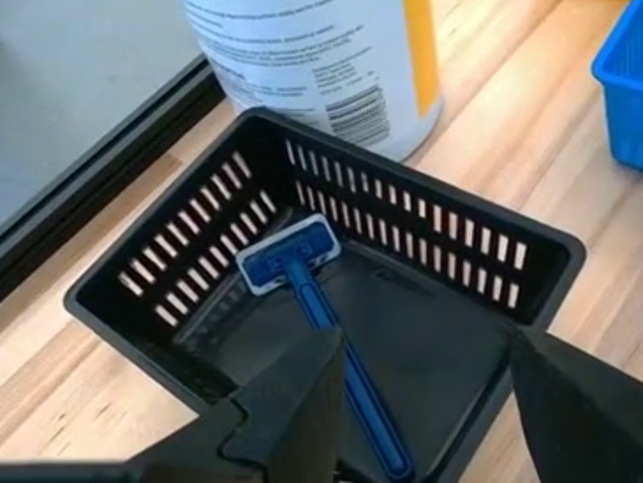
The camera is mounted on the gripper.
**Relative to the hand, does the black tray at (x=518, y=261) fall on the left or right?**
right

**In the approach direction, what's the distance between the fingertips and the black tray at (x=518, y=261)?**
about 9.5 cm

